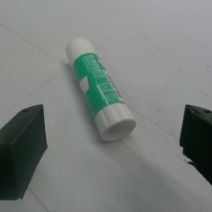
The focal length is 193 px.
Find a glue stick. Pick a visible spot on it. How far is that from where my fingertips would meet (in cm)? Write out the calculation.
Where the fingertips would meet: at (111, 117), depth ≈ 11.2 cm
Glue stick: at (100, 94), depth ≈ 13.5 cm
Forward = object depth − fingertip depth = 13.5 − 11.2 = 2.3 cm
Right of the fingertips ≈ -0.6 cm
Down from the fingertips ≈ -1.5 cm
Total distance = √(forward² + right² + down²) = √(2.3² + (-0.6)² + (-1.5)²) = 2.8 cm
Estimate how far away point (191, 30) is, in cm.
22.8
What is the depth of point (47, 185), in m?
0.122
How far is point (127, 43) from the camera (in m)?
0.212
